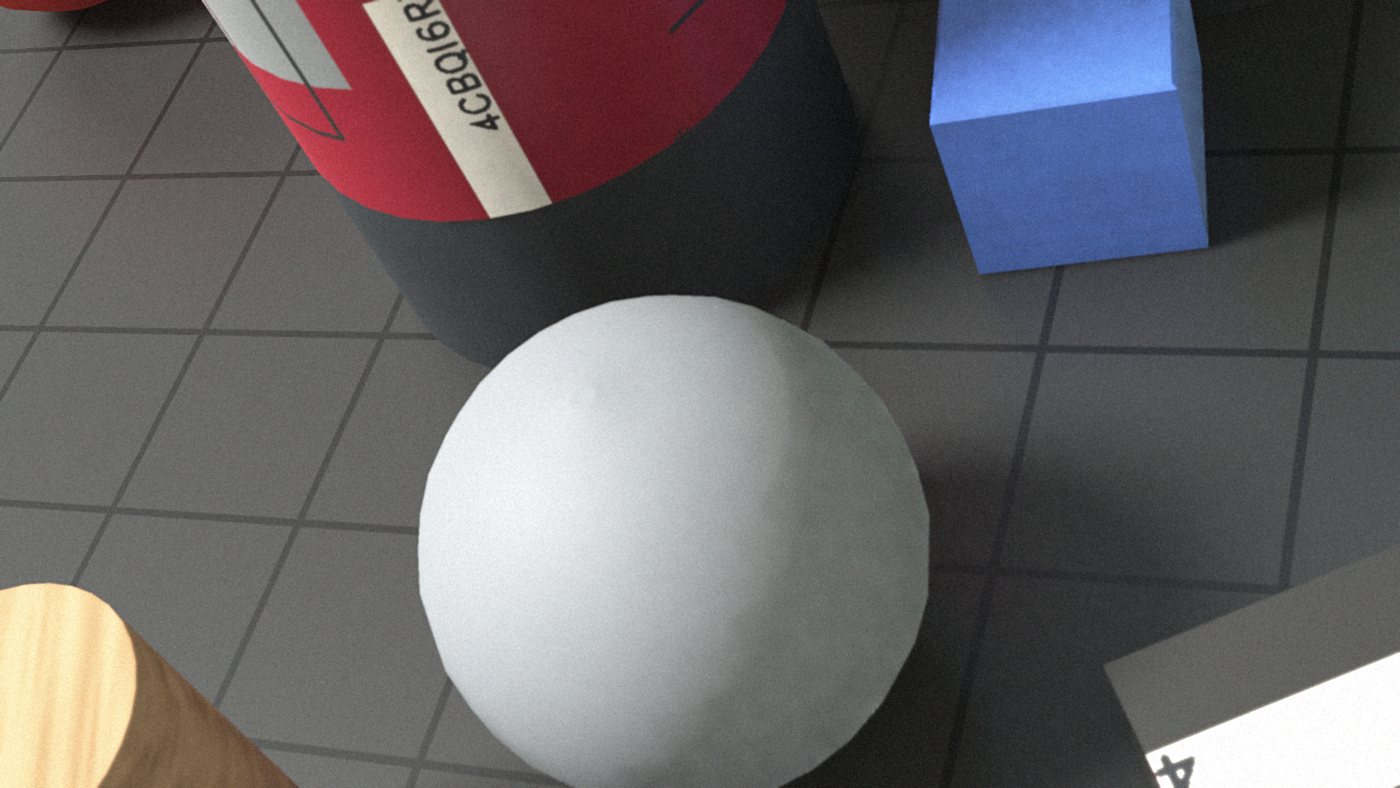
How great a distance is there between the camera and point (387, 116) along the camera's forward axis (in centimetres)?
28.4

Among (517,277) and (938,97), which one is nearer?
(938,97)

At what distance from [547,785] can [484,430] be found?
0.220 feet

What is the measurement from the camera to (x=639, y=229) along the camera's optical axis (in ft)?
0.996

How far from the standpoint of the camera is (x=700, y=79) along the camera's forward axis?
0.292m

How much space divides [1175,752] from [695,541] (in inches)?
2.52

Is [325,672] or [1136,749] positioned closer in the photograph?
[1136,749]

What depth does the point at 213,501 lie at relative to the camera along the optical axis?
339mm

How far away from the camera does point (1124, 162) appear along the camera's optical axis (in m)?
0.288

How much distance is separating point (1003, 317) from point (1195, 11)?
69 millimetres

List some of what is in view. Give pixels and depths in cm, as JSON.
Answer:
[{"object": "block", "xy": [1071, 128], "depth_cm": 28.4}]

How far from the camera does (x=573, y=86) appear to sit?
0.281 m

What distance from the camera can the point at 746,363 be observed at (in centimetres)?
23.6

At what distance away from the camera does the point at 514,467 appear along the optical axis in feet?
0.760

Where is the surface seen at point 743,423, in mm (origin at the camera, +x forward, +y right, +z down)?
(229, 5, 3)

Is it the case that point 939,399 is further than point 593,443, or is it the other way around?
point 939,399

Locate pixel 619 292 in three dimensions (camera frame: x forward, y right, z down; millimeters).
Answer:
(312, -13, -16)

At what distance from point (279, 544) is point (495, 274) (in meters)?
0.061
